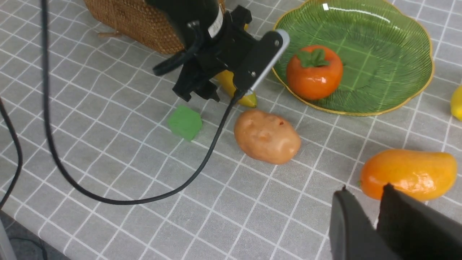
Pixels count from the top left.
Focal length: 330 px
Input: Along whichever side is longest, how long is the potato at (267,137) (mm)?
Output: 92 mm
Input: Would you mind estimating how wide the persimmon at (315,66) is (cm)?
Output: 8.1 cm
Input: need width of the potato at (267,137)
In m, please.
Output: 0.064 m
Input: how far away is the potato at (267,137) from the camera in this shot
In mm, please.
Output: 426 mm
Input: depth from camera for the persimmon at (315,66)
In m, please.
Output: 0.469 m
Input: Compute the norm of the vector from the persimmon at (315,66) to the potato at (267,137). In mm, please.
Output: 132 mm
